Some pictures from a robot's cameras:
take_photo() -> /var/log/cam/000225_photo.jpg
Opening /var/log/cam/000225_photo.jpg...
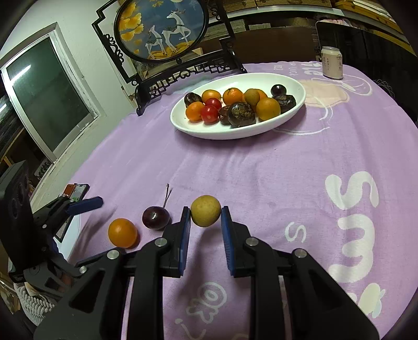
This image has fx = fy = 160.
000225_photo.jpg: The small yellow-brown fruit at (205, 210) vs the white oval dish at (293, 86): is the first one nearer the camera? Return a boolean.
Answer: True
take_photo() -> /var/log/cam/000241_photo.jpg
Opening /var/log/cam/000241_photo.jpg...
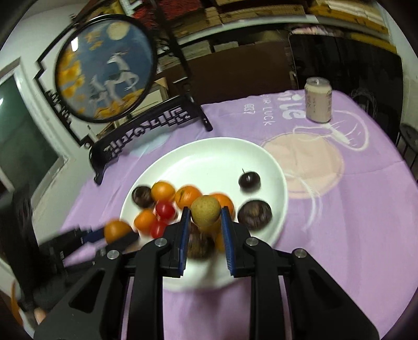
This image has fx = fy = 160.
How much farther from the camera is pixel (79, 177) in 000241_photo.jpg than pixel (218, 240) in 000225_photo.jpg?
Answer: 87.4 cm.
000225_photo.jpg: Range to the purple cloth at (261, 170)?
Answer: Around 17.9 cm.
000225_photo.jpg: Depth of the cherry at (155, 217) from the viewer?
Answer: Around 15.8 cm.
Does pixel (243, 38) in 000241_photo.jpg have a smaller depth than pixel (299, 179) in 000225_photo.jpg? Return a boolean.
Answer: False
